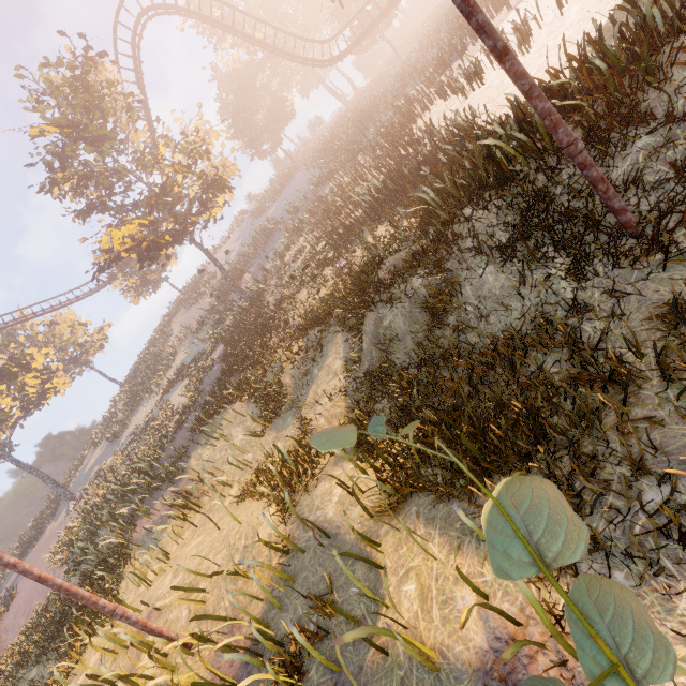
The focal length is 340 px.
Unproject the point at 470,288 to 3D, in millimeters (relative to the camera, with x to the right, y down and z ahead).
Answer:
(2336, -996, 6309)

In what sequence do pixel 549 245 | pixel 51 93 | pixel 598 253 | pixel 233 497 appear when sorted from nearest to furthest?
pixel 598 253
pixel 549 245
pixel 233 497
pixel 51 93

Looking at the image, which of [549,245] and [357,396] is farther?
[357,396]

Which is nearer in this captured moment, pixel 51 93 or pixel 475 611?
pixel 475 611

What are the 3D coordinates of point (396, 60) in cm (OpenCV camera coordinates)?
(746, -3971, 4822)

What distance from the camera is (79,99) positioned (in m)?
17.4

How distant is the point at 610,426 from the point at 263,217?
48.6m

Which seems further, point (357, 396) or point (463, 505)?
point (357, 396)

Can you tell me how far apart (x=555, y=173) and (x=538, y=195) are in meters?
0.41

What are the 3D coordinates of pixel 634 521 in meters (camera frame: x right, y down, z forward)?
(2.37, 1.45, 2.79)

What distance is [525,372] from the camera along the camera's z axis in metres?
4.78

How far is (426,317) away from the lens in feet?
22.6

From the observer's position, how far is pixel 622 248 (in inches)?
183

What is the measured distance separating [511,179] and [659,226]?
274 centimetres

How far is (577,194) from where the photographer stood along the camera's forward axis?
527 cm

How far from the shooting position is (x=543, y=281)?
5438 millimetres

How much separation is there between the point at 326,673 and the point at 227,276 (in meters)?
24.9

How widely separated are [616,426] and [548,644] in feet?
6.57

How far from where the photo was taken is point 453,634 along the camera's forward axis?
126 inches

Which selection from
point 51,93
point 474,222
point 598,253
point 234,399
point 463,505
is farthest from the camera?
point 51,93

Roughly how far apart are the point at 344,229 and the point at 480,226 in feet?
37.5

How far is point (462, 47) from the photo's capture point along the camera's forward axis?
65.9ft

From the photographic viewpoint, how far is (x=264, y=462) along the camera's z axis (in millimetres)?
10516
